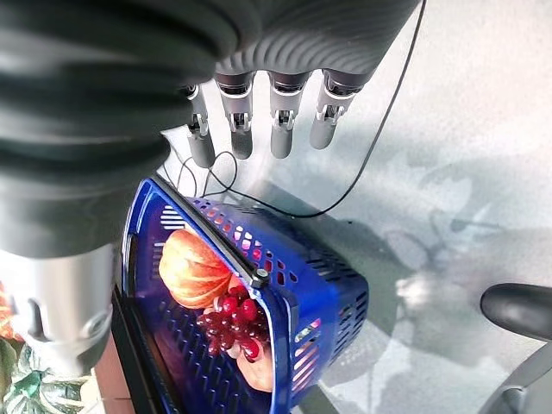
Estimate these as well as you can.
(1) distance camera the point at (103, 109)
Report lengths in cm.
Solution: The range from the camera to the point at (103, 109) is 4.7 cm.
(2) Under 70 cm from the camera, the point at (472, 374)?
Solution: yes
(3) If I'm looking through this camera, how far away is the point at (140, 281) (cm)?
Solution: By my estimate, the point at (140, 281) is 59.5 cm from the camera.
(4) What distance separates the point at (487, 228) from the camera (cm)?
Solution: From the viewpoint of this photo, the point at (487, 228) is 44.1 cm away.
